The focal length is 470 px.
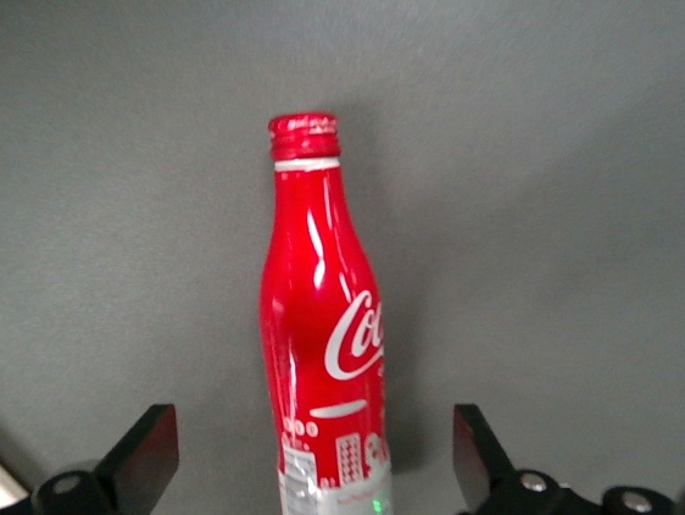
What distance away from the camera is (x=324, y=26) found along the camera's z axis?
204 mm

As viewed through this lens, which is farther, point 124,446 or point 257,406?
point 257,406

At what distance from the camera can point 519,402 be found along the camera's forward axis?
23.6 centimetres

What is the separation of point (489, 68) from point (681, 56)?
8.6cm

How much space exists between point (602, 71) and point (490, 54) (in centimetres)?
5.1

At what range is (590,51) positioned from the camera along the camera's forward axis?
0.21 meters

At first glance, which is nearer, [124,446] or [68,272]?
[124,446]

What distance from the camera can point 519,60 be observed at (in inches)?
8.15

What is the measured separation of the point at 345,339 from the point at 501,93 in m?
0.13

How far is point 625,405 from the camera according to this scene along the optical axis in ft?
0.78

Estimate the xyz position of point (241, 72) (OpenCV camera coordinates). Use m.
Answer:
(-0.045, -0.083, 0.208)

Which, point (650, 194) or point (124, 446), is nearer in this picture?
point (124, 446)

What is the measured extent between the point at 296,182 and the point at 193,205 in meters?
0.07

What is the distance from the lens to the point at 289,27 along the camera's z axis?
8.05 inches

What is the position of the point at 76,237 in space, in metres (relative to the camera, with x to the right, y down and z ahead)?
(-0.127, -0.010, 0.221)

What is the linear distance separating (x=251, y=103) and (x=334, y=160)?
55 mm

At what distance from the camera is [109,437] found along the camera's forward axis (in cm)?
23.9

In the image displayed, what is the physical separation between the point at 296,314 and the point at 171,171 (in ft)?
0.31

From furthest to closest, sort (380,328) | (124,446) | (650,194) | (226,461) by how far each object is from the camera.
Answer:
(226,461), (650,194), (380,328), (124,446)

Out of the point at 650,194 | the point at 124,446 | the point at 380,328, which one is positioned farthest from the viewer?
the point at 650,194

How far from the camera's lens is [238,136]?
0.21m

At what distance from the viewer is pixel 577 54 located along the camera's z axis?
20.7cm

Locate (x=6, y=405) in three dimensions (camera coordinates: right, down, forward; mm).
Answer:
(-171, 75, 236)
